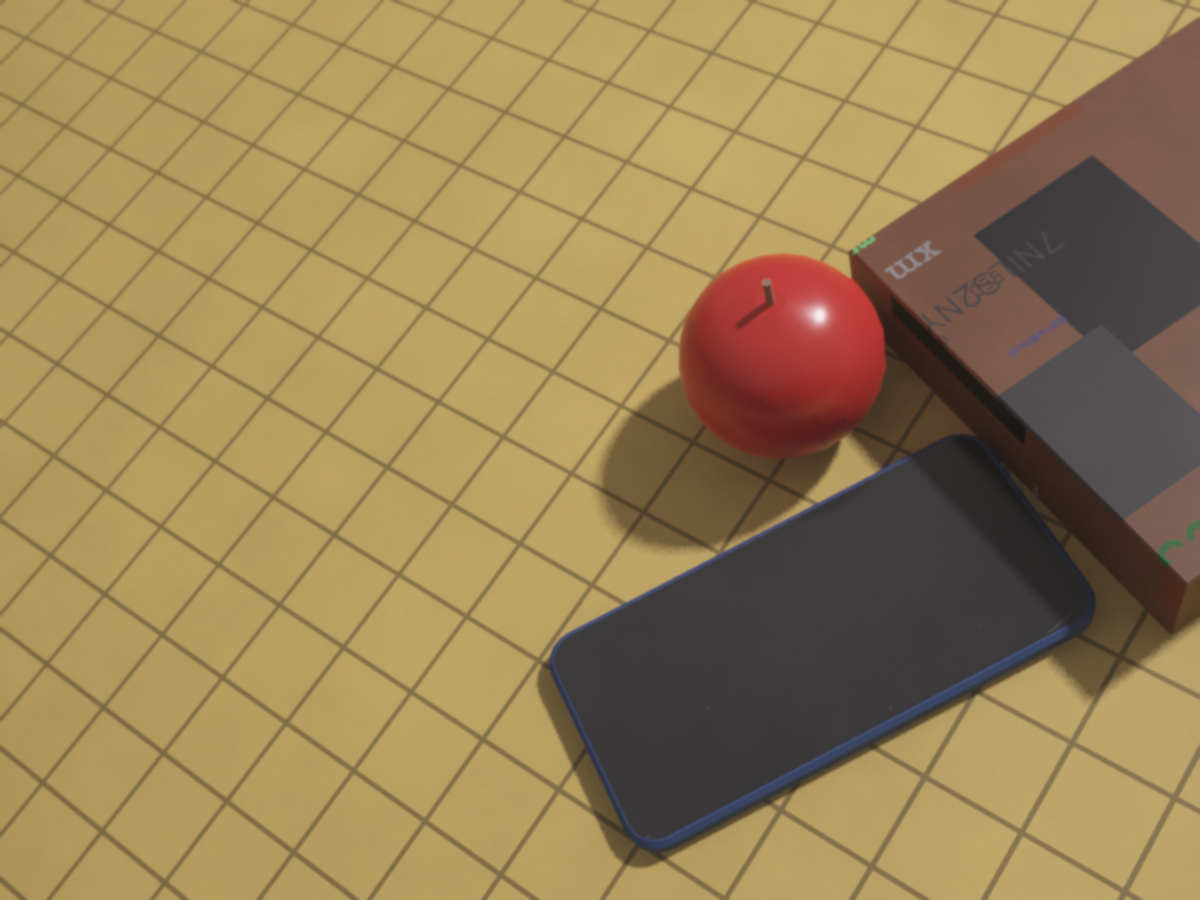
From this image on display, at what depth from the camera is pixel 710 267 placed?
49.4 centimetres

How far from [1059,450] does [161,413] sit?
306mm

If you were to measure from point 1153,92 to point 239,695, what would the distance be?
0.341m

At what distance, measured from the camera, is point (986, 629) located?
40.3cm

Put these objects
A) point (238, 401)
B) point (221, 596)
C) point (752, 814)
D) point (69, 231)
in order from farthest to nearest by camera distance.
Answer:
point (69, 231)
point (238, 401)
point (221, 596)
point (752, 814)

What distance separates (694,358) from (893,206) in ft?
0.373

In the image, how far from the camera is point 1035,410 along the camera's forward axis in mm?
404

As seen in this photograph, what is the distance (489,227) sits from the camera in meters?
0.523

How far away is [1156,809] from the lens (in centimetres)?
37.9

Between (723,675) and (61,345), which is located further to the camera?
(61,345)

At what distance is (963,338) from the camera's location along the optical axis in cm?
42.0

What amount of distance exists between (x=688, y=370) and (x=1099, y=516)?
0.122 m

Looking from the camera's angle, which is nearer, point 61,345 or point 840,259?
point 840,259

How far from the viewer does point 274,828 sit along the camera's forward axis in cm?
42.8

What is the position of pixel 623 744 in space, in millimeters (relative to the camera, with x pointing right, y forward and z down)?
(7, 409, 83)

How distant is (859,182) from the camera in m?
0.498

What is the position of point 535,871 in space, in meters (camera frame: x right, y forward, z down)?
(-0.018, 0.406, 0.118)

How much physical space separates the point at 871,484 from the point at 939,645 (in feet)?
0.178

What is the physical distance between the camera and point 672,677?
41.6 cm

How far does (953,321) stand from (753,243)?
3.70 inches

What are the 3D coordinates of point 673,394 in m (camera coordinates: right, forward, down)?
(0.024, 0.472, -0.018)

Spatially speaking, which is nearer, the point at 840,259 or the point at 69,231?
the point at 840,259

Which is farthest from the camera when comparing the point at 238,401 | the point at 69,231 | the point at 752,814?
the point at 69,231
